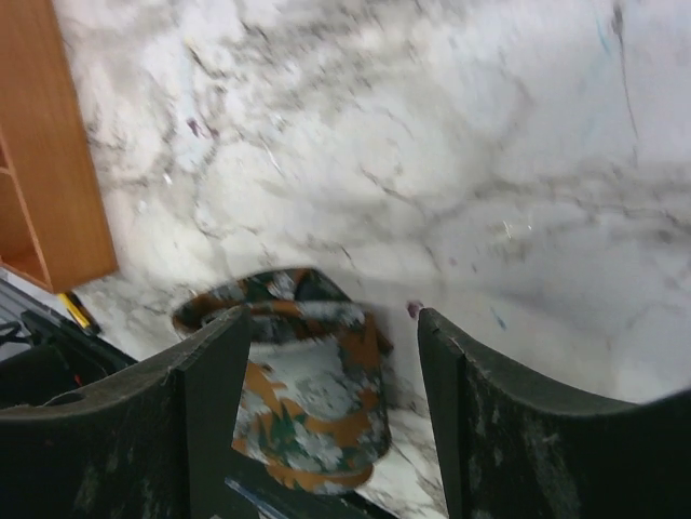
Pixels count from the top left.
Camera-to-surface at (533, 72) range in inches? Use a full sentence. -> The surface at (533, 72) has a depth from the camera of 5.1 inches.
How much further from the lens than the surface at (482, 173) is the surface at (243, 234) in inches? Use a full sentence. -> Taking the surface at (482, 173) as the reference, the surface at (243, 234) is farther away by 3.3 inches.
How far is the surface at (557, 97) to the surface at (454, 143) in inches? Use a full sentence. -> Measured point to point, the surface at (557, 97) and the surface at (454, 143) are 1.4 inches apart.
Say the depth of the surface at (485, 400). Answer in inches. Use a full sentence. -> In camera coordinates, the surface at (485, 400) has a depth of 3.1 inches.
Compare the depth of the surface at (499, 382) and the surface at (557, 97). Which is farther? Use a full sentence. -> Of the surface at (499, 382) and the surface at (557, 97), the more remote from the camera is the surface at (557, 97).
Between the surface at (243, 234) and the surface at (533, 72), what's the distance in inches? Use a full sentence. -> The estimated distance from the surface at (533, 72) to the surface at (243, 234) is 6.4 inches.
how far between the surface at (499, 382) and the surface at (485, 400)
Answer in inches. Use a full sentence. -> Between the surface at (499, 382) and the surface at (485, 400), the distance is 0.2 inches.
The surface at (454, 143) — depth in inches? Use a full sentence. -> The surface at (454, 143) lies at roughly 6.0 inches from the camera.
